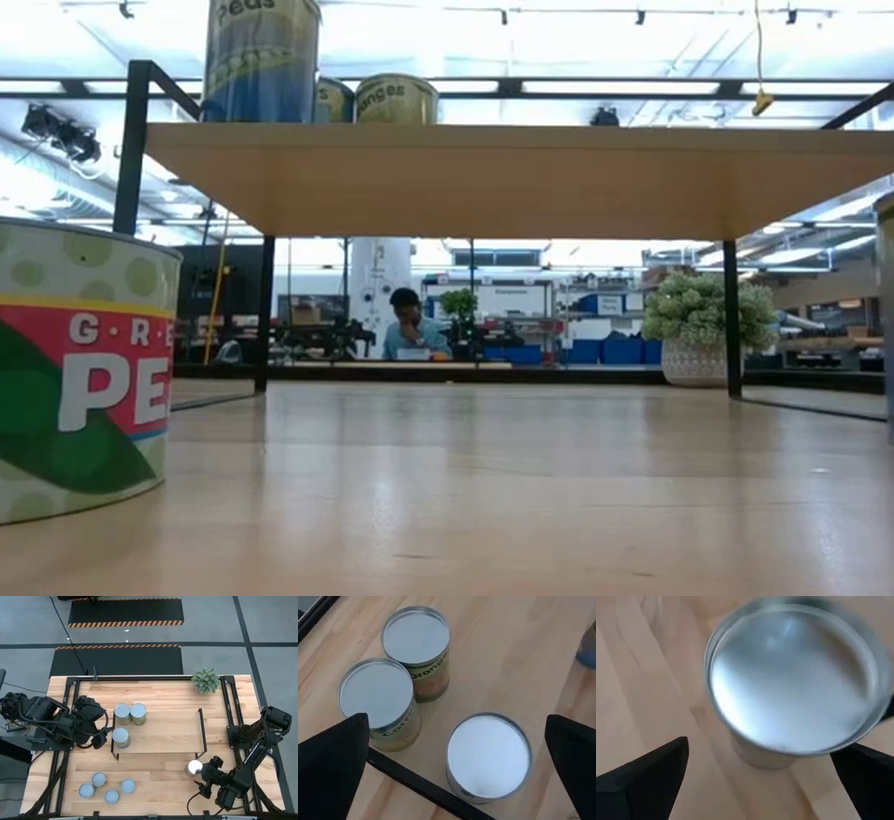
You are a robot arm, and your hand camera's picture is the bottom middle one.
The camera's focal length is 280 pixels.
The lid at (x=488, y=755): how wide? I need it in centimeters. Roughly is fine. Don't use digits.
seven centimetres
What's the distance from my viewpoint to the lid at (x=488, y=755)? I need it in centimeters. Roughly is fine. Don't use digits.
twenty-two centimetres
